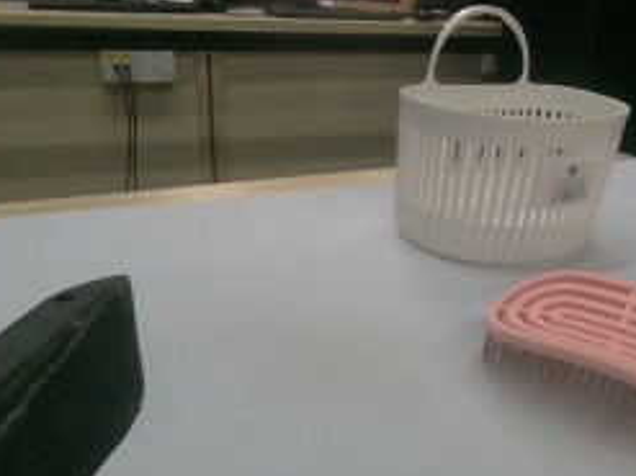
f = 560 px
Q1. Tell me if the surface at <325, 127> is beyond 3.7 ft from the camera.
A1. Yes

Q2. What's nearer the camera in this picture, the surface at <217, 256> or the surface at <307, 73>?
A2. The surface at <217, 256>

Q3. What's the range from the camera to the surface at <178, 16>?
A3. 4.6 ft

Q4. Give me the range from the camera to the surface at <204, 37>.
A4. 4.7 ft

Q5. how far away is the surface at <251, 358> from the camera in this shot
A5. 0.9 ft

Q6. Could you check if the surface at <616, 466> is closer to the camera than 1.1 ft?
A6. Yes

